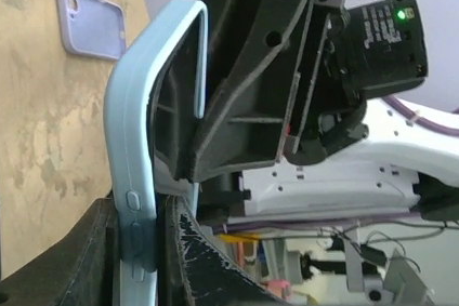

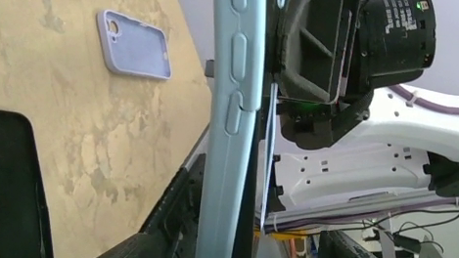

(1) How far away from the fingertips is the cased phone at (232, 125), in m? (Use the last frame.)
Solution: 0.056m
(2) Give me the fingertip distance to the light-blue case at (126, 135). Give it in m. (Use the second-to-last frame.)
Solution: 0.040m
